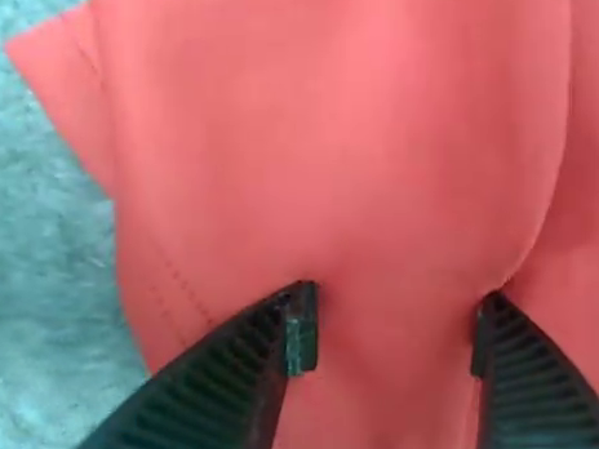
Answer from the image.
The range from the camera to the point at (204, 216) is 0.12 metres.
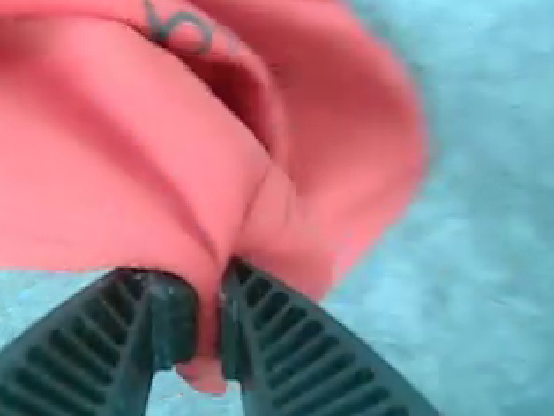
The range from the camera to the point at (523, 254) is 0.29 metres.
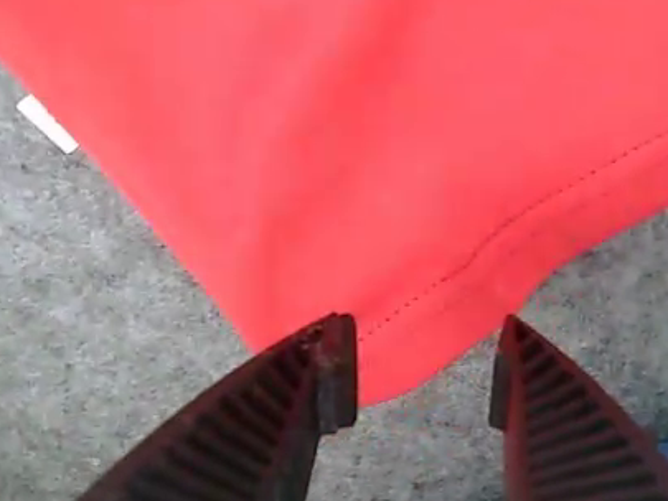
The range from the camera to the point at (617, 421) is 0.10 metres.
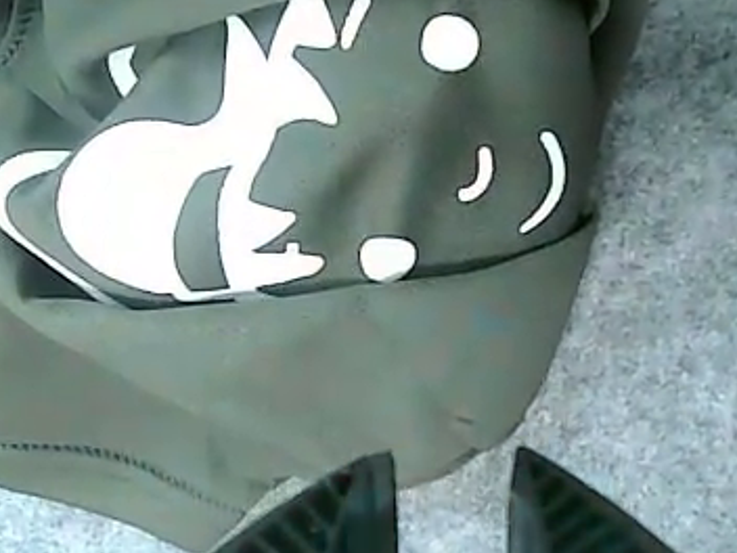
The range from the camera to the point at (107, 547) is 0.25 metres.
